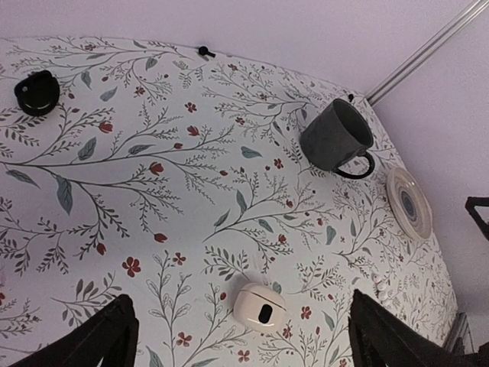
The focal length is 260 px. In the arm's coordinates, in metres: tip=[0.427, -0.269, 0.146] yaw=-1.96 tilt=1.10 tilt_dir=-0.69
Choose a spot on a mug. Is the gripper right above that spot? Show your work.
Mug: pixel (338, 137)
Where the gripper would land: (161, 317)
Offset right in the image ≈ 0.192 m
Offset up in the image ≈ 0.230 m
Image right, in the arm's axes = (cos(yaw), sin(yaw)) = (cos(-1.96), sin(-1.96)) = (-0.379, -0.925)
Image up, in the arm's axes = (-sin(yaw), cos(yaw)) = (0.925, -0.379)
Move = offset right × image right + offset up × image up = 0.192 × (-0.379, -0.925) + 0.230 × (0.925, -0.379) = (0.140, -0.265) m
Target = tip + move = (0.427, -0.269) + (0.140, -0.265) = (0.567, -0.534) m
Length of the move = √(0.140² + (-0.265)²) = 0.300 m
Lined up (within 0.02 m)? 0.300 ≥ 0.02, so no
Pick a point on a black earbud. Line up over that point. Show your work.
Black earbud: pixel (38, 92)
Where the gripper would land: (161, 317)
Offset right in the image ≈ -0.177 m
Offset up in the image ≈ 0.181 m
Image right, in the arm's axes = (cos(yaw), sin(yaw)) = (cos(-1.96), sin(-1.96)) = (-0.379, -0.925)
Image up, in the arm's axes = (-sin(yaw), cos(yaw)) = (0.925, -0.379)
Move = offset right × image right + offset up × image up = -0.177 × (-0.379, -0.925) + 0.181 × (0.925, -0.379) = (0.235, 0.095) m
Target = tip + move = (0.427, -0.269) + (0.235, 0.095) = (0.662, -0.174) m
Length of the move = √(0.235² + 0.095²) = 0.253 m
Already lined up (within 0.02 m)? 0.253 ≥ 0.02, so no
